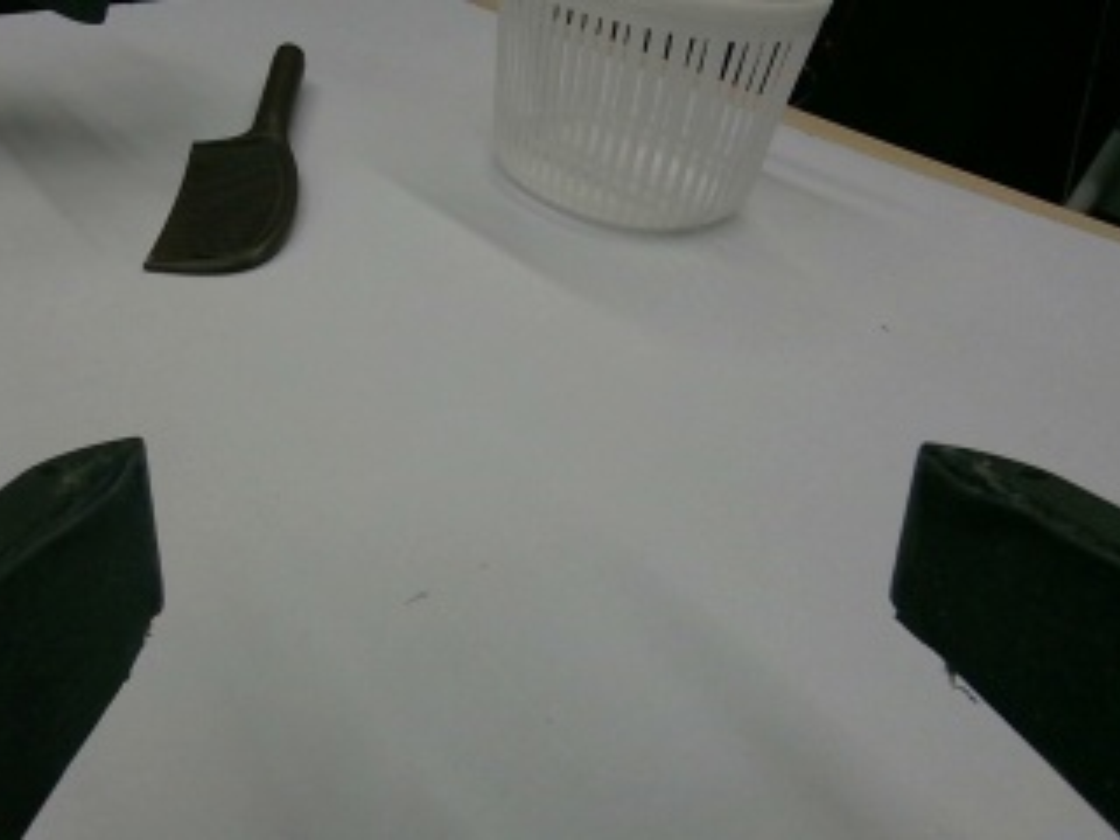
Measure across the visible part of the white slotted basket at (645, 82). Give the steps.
Real size ≈ 12.2 cm
Opposite edges: (495, 115), (778, 115)
Size in pixels = 778 - 495 = 283 px
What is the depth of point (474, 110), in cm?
43.4
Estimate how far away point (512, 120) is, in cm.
34.4
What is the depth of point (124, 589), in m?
0.076
